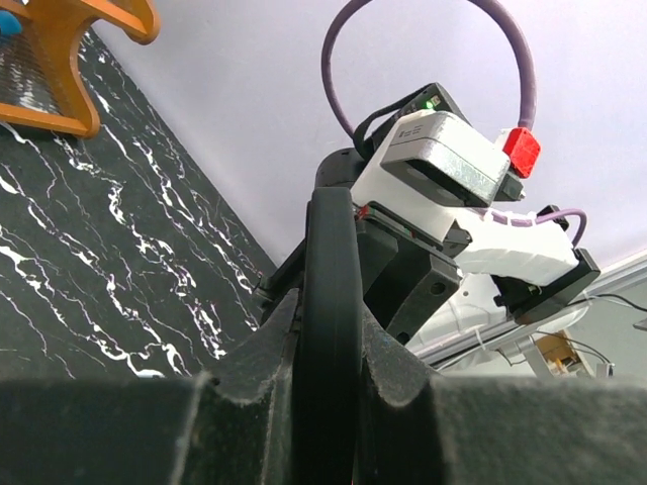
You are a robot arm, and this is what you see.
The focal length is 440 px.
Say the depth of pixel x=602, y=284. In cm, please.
74.7
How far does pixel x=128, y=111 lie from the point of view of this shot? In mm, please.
668
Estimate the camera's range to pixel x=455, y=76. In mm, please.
688
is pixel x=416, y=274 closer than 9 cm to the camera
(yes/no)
no
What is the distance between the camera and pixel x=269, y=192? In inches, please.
31.9
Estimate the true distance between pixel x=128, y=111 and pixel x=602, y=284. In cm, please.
83.2
